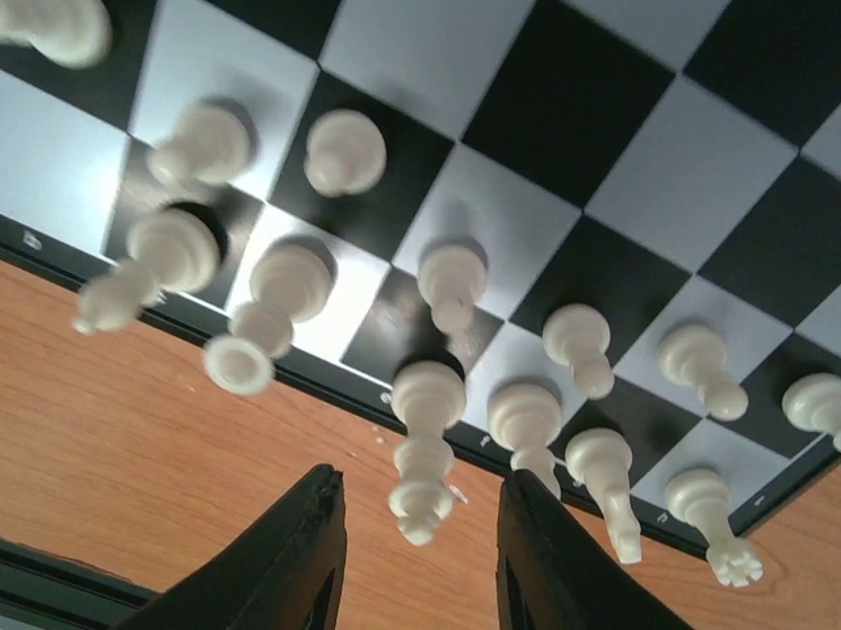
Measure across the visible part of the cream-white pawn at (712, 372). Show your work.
Physical span ≈ 2.3 cm
Edge pixels: (668, 336), (748, 402)
Apparent span = √((748 - 668)² + (402 - 336)²) = 104 px
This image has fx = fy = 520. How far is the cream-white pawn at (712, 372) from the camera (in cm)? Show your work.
Distance from the camera = focal length · physical span / apparent span = 520 · 2.3 / 104 = 11.5 cm
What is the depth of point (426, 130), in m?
0.106
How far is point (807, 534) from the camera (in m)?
0.182
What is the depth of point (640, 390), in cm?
13.5
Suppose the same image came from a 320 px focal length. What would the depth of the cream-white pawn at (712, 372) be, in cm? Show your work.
Distance from the camera = focal length · physical span / apparent span = 320 · 2.3 / 104 = 7.1 cm
